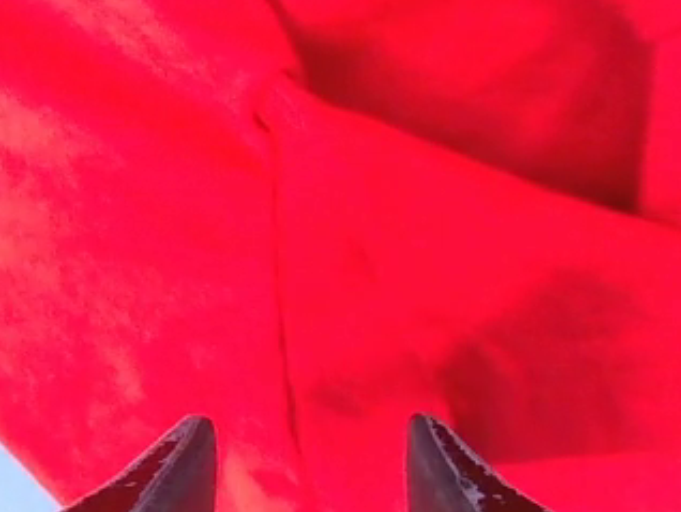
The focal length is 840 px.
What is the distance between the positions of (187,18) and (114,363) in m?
0.07

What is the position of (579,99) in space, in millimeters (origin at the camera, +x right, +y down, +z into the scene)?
(38, -25, 137)

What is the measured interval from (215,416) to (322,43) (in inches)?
3.00

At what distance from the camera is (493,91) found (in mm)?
139

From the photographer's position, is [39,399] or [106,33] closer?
[106,33]

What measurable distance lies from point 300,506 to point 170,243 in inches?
2.38

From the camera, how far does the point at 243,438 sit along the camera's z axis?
0.553 feet

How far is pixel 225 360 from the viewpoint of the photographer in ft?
0.54

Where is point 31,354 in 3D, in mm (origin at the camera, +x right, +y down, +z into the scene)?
(-63, 20, 170)

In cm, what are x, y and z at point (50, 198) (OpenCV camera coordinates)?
(-5.3, -1.0, 15.5)

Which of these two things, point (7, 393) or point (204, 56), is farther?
point (7, 393)

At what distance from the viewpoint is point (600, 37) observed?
0.13 metres

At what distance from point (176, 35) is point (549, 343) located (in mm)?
82

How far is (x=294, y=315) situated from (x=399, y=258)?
0.02 metres

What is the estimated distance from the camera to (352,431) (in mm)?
163

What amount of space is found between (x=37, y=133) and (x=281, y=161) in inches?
1.74

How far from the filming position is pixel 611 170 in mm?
139

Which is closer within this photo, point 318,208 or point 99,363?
point 318,208

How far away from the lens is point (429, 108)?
14.2cm

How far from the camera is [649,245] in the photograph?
13.9 cm

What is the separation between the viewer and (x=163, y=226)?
15.4 centimetres
